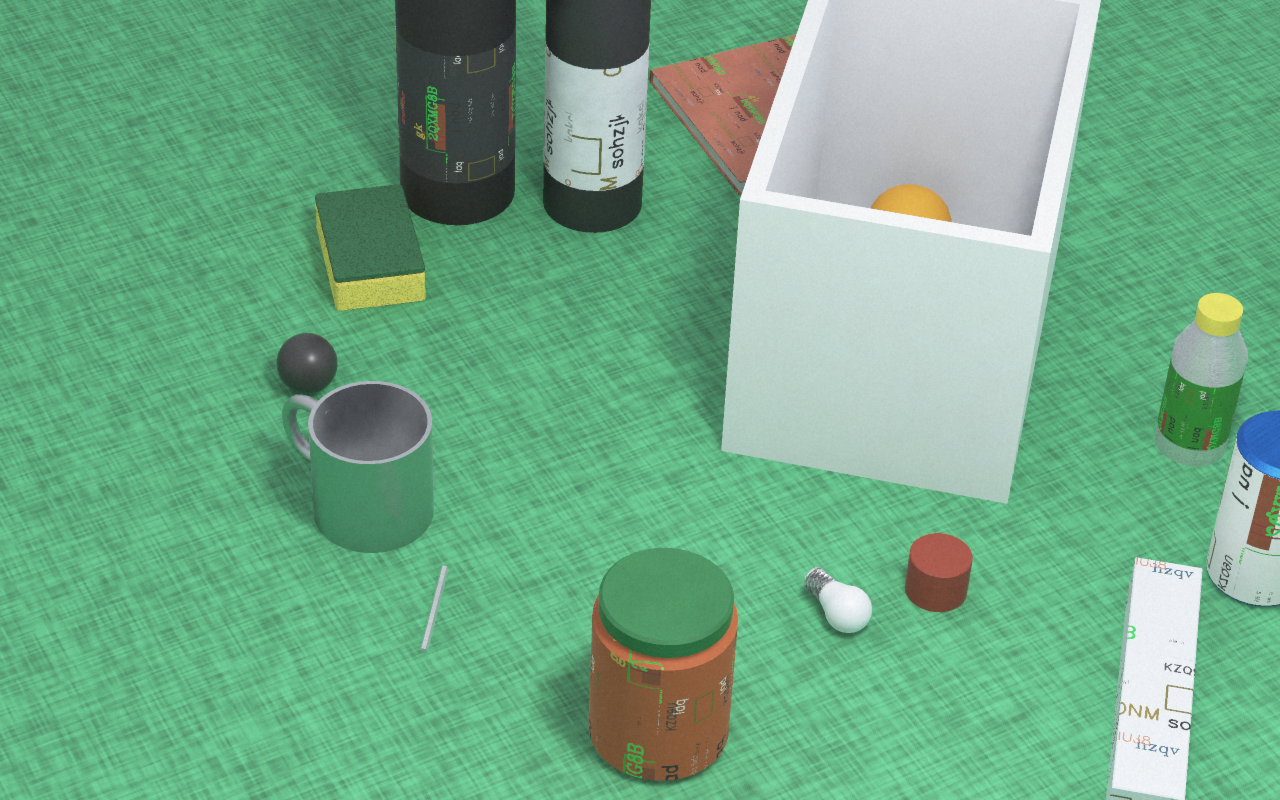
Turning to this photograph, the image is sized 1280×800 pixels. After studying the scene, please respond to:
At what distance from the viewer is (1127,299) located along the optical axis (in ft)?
6.81

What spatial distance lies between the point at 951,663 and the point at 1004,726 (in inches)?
2.37

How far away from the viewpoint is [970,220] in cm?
211.8

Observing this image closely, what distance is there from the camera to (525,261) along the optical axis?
2.08m

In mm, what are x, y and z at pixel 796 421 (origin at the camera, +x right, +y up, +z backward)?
(107, -15, -1904)

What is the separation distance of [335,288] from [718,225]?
304mm

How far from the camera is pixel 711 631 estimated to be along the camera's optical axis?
1639 millimetres

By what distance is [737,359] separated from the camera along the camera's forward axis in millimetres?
1880

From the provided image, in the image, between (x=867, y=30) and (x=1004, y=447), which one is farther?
(x=867, y=30)

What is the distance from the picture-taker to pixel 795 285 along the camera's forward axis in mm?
1827

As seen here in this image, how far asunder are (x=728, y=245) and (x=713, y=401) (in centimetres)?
17.7

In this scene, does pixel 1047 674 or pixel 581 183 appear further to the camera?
pixel 581 183

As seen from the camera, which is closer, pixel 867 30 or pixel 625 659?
pixel 625 659

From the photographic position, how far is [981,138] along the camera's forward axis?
2.07 meters

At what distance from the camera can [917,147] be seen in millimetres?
2086

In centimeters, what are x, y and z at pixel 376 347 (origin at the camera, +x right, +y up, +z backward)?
(-18.9, 3.8, -200.6)

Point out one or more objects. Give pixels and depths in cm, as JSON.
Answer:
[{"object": "jar", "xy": [662, 664], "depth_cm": 164.1}, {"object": "sponge", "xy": [370, 247], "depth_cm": 203.8}]

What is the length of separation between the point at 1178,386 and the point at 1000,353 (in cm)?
15.8
